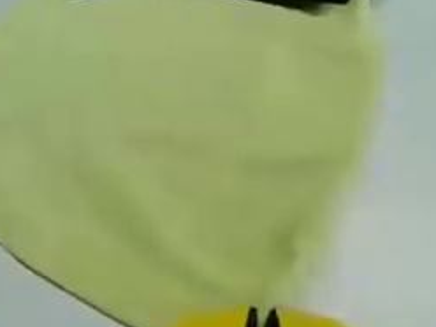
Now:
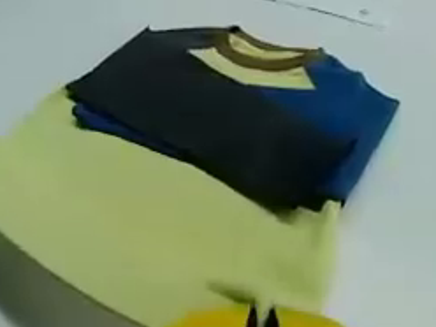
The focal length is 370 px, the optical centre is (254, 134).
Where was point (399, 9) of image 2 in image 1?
out of view
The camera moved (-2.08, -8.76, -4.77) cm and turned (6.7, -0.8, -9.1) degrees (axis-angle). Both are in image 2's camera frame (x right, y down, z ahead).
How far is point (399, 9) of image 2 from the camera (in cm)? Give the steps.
Match in image 1: out of view, so can't triangulate
Estimated depth ≈ 53.3 cm
